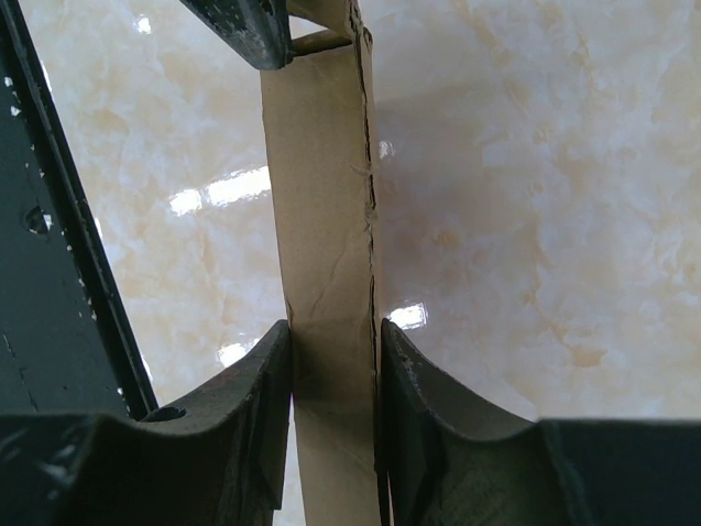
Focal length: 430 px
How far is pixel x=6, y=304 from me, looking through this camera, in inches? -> Estimated at 10.9 in.
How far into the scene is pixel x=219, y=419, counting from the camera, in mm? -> 65 mm or so.
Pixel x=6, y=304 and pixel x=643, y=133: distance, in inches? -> That's roughly 15.8 in.
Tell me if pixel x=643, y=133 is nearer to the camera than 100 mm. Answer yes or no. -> No
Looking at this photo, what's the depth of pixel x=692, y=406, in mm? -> Approximately 262 mm.
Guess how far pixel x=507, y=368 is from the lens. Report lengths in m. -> Maybe 0.266 m.
